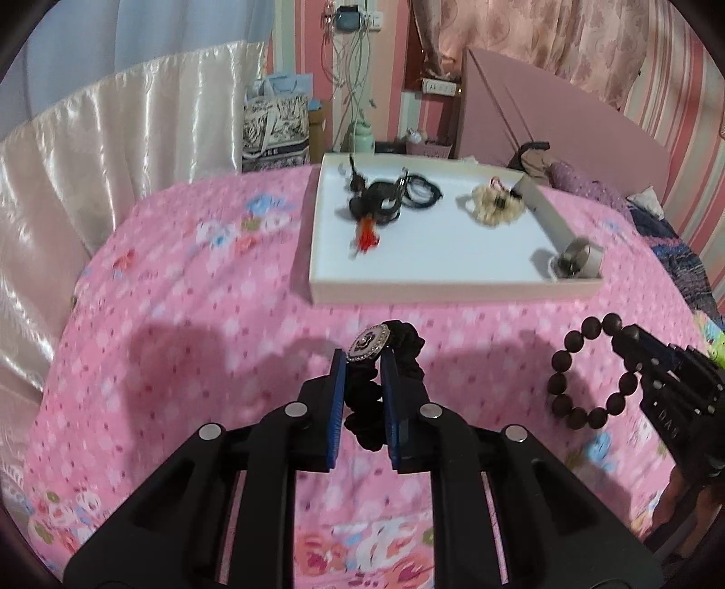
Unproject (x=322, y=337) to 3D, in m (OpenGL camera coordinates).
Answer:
(-0.031, -0.038, -0.217)

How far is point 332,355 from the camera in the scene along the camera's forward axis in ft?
0.68

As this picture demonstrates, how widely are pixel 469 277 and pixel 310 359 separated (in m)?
0.17

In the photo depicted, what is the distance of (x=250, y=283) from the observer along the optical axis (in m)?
0.24

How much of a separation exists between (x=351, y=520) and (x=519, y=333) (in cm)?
20.7

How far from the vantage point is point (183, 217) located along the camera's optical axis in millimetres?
305

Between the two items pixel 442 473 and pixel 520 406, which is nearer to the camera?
pixel 442 473

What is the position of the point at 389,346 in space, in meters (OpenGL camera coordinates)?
(0.012, -0.025, -0.118)

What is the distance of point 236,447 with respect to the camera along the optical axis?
63 millimetres

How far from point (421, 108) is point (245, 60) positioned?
0.81 metres

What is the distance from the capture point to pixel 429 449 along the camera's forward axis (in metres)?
0.07

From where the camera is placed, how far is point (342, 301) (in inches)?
9.04

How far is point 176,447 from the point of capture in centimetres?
14.4

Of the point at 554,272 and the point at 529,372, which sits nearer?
the point at 529,372

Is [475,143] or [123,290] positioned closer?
[123,290]

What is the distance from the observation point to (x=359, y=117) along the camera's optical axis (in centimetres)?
101.3

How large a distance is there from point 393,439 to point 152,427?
19.5 cm
